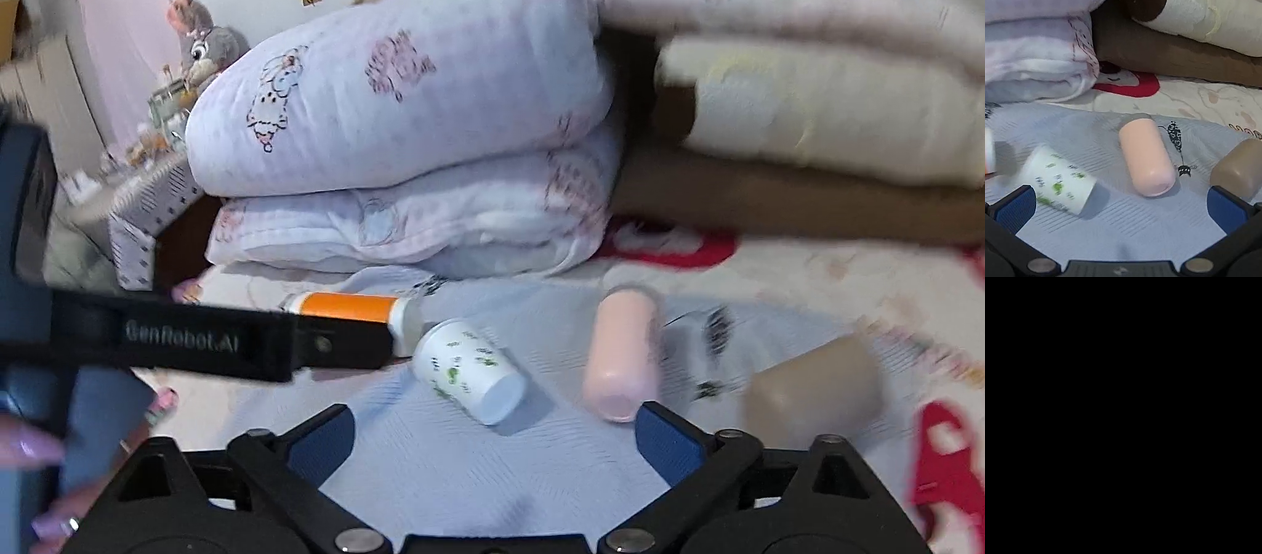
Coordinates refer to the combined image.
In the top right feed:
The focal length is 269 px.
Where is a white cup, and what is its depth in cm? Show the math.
Pixel: (1062, 184)
Edges: (1025, 161), (1086, 203)
Size in pixels = √((1086 - 1025)² + (203 - 161)²) = 74 px
Real size ≈ 8.3 cm
Distance = focal length · real size / size in pixels = 269 · 8.3 / 74 = 30.2 cm
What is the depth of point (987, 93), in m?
0.411
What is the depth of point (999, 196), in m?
0.302
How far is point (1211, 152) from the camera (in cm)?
46.1
